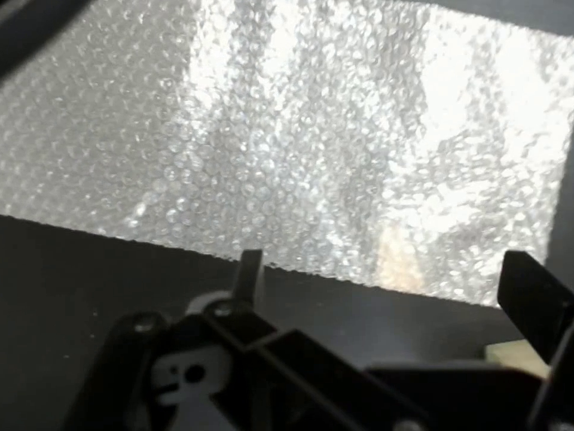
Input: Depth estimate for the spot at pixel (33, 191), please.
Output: 32.9cm
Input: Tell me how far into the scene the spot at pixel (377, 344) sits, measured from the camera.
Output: 35.1cm
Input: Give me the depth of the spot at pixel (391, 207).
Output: 34.0cm
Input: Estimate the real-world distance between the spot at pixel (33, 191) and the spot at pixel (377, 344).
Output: 28.7cm
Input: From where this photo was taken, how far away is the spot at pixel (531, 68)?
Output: 33.5cm
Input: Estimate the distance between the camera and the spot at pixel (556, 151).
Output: 34.1cm
